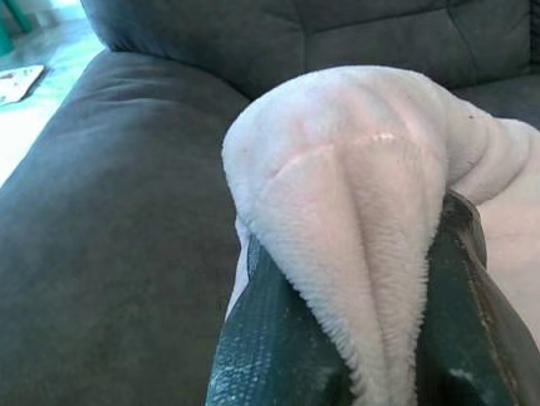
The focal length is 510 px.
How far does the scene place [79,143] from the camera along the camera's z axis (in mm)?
551

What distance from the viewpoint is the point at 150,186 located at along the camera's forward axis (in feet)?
1.583

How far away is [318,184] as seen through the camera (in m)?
0.061

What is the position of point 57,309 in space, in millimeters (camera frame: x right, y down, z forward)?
(-145, 72, 366)

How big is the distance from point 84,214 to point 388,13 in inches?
20.91

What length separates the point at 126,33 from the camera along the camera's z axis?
0.744 m

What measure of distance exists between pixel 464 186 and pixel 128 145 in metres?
0.478

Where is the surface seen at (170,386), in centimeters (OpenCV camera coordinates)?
(-6.5, 12.0, 34.7)

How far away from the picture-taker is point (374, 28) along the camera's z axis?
73.8cm

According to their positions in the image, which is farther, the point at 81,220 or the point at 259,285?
the point at 81,220

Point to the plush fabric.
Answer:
[347,218]

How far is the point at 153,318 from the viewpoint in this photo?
373 mm

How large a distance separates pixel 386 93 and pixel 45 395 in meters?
0.326

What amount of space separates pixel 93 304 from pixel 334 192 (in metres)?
0.344

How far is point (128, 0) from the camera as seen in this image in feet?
2.347

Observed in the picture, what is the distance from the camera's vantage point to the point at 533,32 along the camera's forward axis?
31.00 inches

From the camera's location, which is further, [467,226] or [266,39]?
[266,39]

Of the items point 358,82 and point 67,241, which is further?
point 67,241
